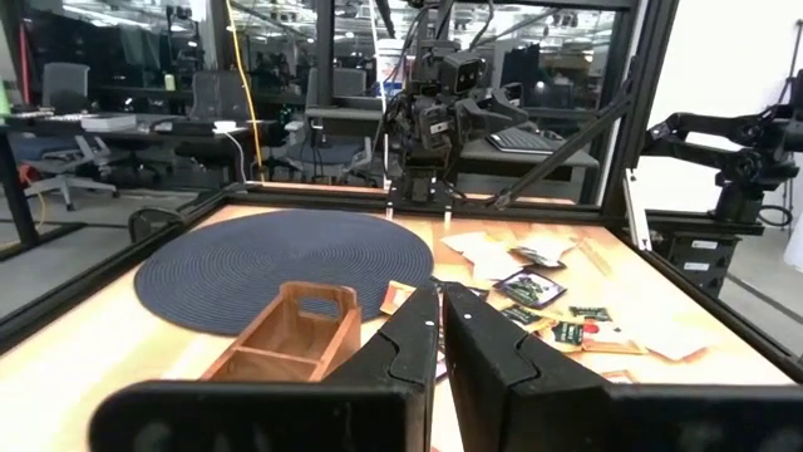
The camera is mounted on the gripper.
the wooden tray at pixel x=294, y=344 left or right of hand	left
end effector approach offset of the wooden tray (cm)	22
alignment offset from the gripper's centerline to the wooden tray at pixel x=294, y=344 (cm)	11 to the left, 17 down
